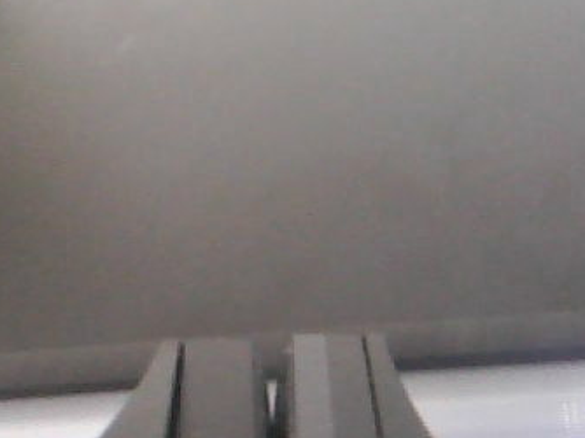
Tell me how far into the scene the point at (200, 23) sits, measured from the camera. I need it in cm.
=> It's about 50 centimeters away.
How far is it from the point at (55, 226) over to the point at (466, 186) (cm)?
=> Close to 17 centimeters.
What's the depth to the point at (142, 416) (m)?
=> Somewhere near 0.10 meters.
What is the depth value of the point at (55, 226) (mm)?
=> It's roughly 360 millimeters from the lens.
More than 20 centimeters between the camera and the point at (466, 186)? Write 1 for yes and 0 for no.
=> 1
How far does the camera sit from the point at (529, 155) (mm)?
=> The point at (529, 155) sits about 358 millimeters away.
